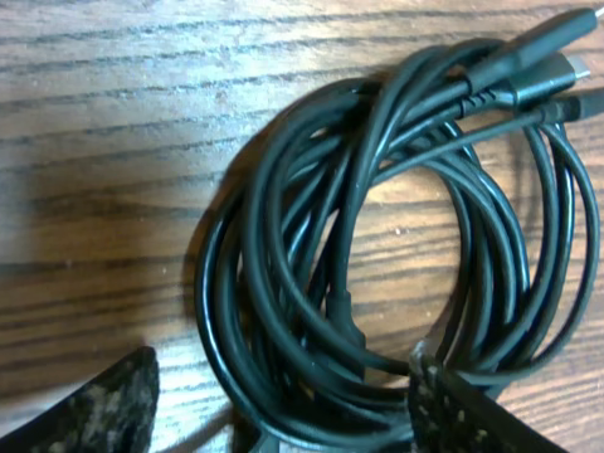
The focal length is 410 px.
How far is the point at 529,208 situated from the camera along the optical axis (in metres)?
0.148

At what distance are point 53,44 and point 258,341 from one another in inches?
3.34

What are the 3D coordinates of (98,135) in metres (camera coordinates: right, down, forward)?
(-0.047, -0.021, 0.094)

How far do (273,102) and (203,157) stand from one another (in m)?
0.024

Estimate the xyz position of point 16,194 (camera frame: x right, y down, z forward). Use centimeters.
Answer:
(-6.4, -0.7, 8.9)

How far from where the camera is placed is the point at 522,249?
0.440ft

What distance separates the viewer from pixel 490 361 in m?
0.125

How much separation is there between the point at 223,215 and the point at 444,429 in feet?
0.218

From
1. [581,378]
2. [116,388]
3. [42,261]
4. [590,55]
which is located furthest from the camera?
[581,378]

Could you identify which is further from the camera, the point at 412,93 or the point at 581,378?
the point at 581,378

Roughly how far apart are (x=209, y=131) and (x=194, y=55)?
0.060 ft

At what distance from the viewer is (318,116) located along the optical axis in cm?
10.3

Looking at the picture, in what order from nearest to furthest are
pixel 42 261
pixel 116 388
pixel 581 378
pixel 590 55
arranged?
pixel 116 388 → pixel 42 261 → pixel 590 55 → pixel 581 378

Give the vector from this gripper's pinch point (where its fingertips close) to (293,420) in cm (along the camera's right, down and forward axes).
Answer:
(0.2, 1.5, 0.7)

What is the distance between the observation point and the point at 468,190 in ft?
0.407

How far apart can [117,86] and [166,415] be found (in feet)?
0.280

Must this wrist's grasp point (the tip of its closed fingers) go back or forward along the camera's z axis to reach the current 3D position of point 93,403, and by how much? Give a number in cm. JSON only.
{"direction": "back", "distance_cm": 3.0}

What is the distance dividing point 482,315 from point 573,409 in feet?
0.282

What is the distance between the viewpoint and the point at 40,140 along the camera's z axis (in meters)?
0.089

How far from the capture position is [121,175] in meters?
0.096

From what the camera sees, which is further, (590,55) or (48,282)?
(590,55)

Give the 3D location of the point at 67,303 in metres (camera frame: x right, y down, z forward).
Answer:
(-0.056, 0.018, 0.095)

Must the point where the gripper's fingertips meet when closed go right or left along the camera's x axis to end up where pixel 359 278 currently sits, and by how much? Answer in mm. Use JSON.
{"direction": "right", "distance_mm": 21}

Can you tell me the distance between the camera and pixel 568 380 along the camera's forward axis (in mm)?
170

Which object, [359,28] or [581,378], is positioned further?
[581,378]

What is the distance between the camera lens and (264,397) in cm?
10.1

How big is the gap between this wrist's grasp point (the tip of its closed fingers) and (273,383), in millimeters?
14
